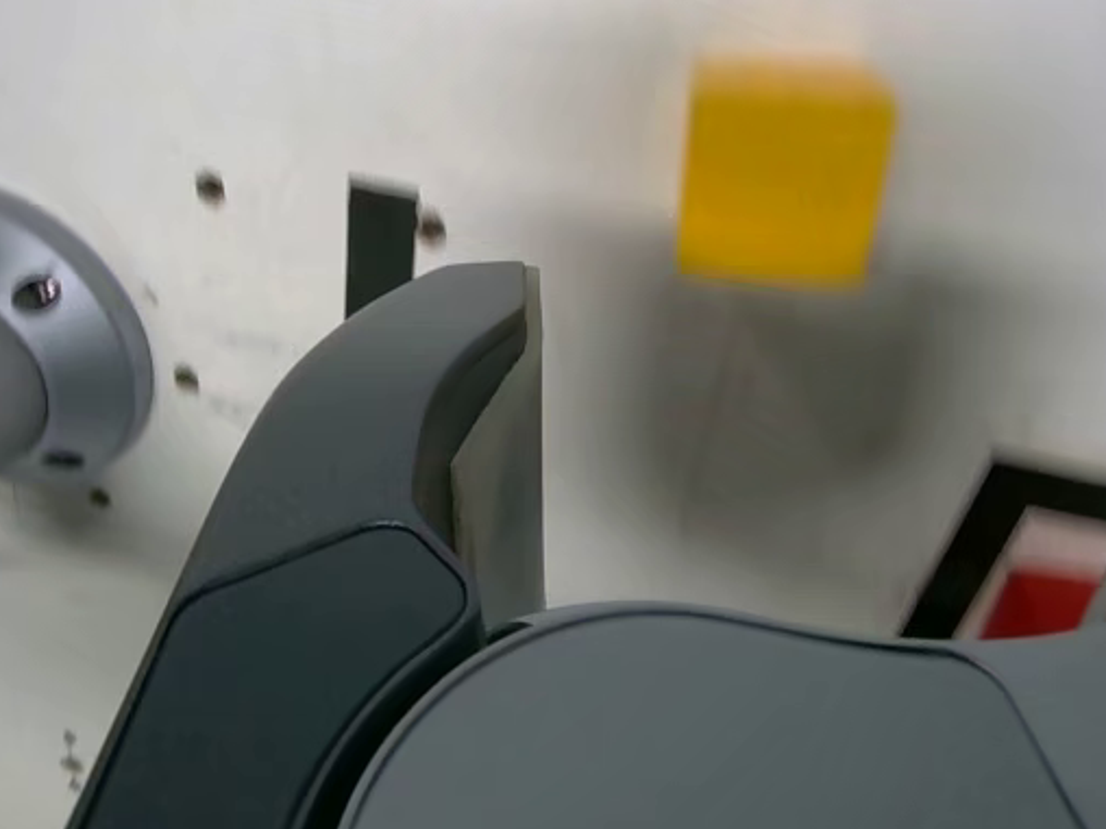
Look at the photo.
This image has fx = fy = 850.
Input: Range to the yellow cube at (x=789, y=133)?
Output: It's 6.5 inches away.
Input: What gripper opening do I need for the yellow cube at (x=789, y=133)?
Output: 1.5 inches wide.
